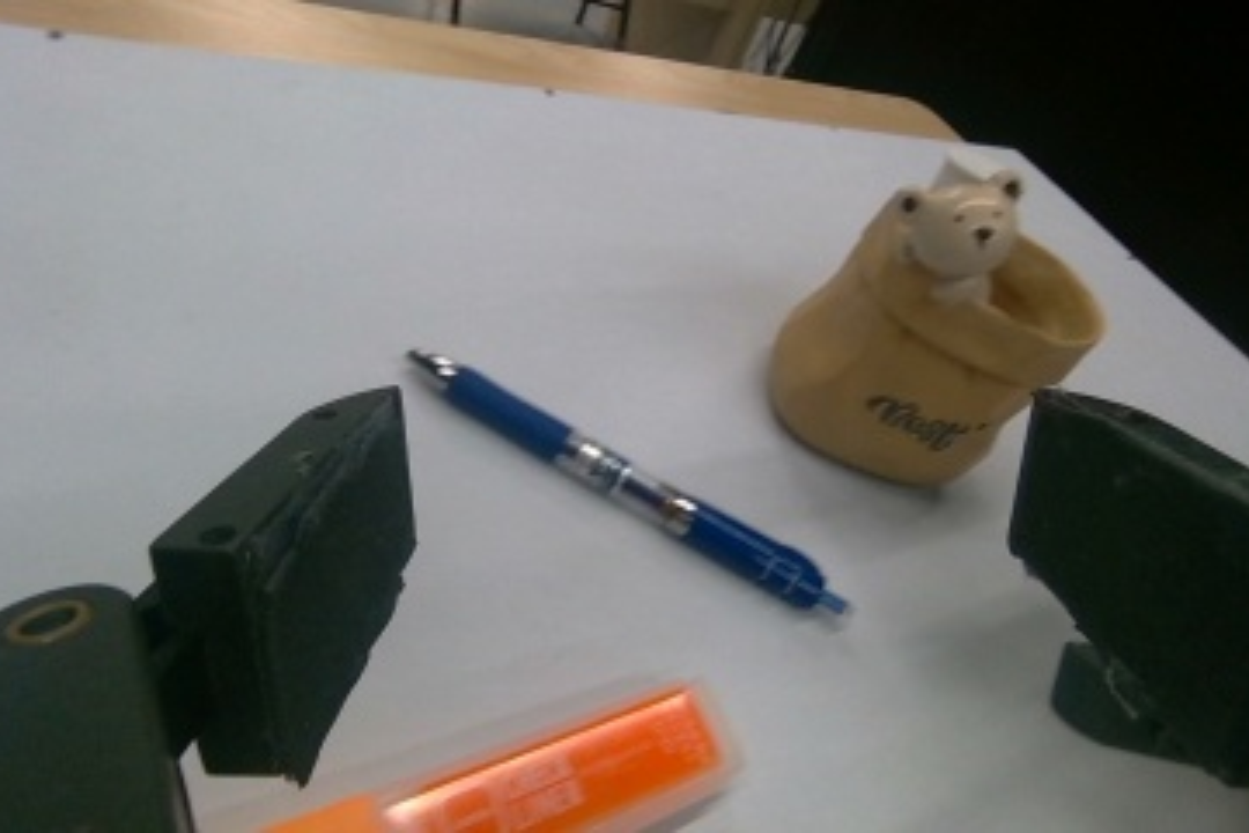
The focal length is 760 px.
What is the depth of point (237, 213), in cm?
24.7
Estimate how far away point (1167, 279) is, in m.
1.030
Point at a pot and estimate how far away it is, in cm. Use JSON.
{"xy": [921, 373], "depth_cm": 23.2}
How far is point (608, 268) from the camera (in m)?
0.298
